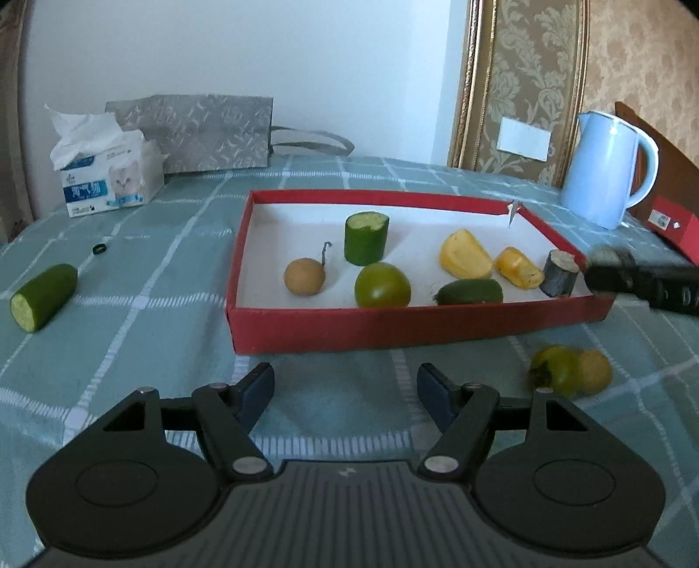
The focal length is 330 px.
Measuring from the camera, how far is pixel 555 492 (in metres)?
0.04

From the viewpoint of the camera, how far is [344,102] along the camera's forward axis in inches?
27.98

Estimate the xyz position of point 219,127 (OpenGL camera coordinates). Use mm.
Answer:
(-201, 257, -442)

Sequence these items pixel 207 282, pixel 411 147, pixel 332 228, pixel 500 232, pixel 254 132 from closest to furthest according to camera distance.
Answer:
1. pixel 207 282
2. pixel 332 228
3. pixel 500 232
4. pixel 254 132
5. pixel 411 147

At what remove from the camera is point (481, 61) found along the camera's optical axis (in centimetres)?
58.5

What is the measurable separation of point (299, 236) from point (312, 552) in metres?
0.28

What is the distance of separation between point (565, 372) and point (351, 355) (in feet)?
0.41

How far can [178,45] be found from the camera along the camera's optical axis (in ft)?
1.81

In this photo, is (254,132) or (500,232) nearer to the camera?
(500,232)

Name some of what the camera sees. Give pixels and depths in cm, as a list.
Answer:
- upright cucumber stub (366,238): 24.6 cm
- brown round fruit (305,276): 20.9 cm
- desk (131,350): 16.9 cm
- small yellow fruit (594,372): 15.7 cm
- green tomato (557,369): 15.1 cm

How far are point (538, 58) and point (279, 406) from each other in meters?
0.96

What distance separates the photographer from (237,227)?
1.025 ft

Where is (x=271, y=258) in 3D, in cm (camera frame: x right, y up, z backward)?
(-6.2, 2.6, -26.2)

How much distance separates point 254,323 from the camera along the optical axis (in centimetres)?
16.4

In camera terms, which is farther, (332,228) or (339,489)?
(332,228)

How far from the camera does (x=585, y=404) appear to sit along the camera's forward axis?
0.519 ft

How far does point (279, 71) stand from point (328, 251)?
2.061 ft

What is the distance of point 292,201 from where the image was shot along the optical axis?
1.042ft
